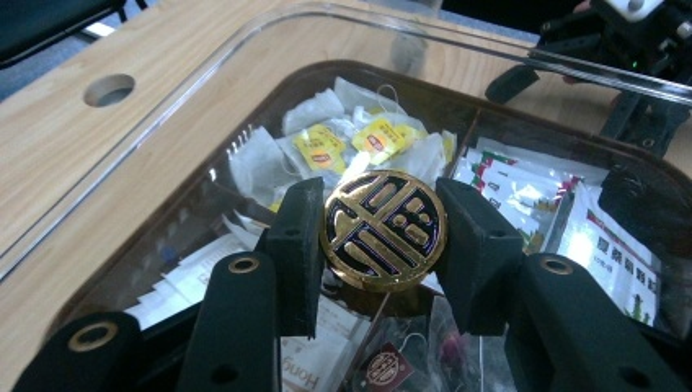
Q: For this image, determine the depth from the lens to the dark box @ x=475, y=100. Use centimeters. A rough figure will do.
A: about 23 cm
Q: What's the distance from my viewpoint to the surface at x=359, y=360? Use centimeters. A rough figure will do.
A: about 16 cm
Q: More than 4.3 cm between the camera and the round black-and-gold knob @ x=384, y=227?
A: yes
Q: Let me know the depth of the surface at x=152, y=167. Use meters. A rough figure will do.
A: about 0.29 m
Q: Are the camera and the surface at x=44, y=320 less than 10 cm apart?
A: no
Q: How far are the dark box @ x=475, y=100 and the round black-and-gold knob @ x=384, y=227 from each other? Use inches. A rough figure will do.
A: about 7 in
